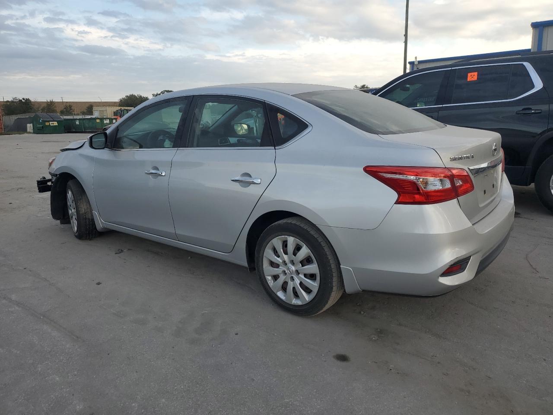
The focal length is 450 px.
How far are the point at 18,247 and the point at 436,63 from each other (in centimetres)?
1604

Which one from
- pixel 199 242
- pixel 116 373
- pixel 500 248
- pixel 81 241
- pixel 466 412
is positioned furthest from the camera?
pixel 81 241

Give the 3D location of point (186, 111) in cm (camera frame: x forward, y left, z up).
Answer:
(391, 77, 83)

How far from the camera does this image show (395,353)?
109 inches

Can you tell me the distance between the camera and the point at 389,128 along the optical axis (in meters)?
3.11

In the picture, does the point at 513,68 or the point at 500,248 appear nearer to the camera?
the point at 500,248

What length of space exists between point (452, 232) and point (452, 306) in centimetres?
100

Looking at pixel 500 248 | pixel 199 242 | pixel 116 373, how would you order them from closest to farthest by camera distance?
pixel 116 373, pixel 500 248, pixel 199 242

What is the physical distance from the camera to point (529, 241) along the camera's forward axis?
4617 mm

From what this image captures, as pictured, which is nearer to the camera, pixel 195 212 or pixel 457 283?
pixel 457 283

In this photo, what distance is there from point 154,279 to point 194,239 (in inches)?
23.6

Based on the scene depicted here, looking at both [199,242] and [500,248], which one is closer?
[500,248]

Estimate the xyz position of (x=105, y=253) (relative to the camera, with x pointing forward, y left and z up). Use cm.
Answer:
(471, 178, -48)

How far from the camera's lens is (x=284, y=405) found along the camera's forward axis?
2.33m

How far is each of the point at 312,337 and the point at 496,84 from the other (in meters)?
4.46

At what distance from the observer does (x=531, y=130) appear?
538 centimetres

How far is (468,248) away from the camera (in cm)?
267

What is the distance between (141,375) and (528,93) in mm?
5306

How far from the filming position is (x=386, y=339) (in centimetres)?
294

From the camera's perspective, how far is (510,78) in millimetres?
5637

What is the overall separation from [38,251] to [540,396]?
4.64 metres

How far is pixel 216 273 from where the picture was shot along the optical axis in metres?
4.14

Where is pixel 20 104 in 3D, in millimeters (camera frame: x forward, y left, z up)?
(64188, 36247, 14615)
